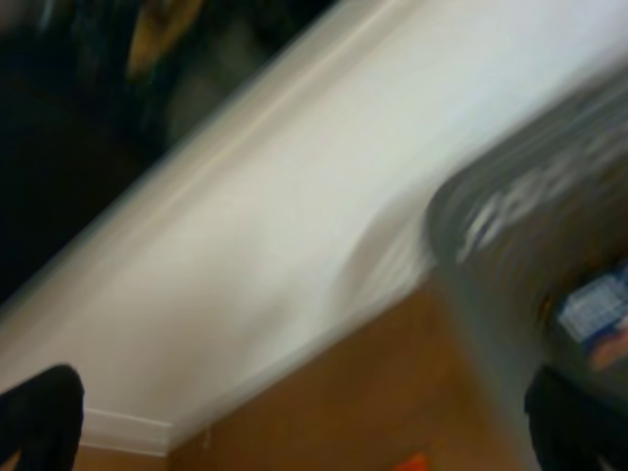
How far does the spot at pixel (323, 25) lie from the point of view of this shot (cm)?
36.1 centimetres

How far does the spot at pixel (196, 187) lie from the point of view of this shot (cm)?
43.7 centimetres

How far does the spot at pixel (474, 140) lie from the point of view of this shot (cm)?
47.7 centimetres

How far does the spot at pixel (556, 219) lie from the point of view of this shot (cm)?
40.0 centimetres

How far does the spot at pixel (623, 325) lie from the point of view of this shot (cm)?
41.3 centimetres

How far does the spot at pixel (595, 189) lie from the point of view of this shot (cm)?
38.4 centimetres

Guess how far the spot at pixel (37, 285) is from the lens. [cm]
53.2 centimetres

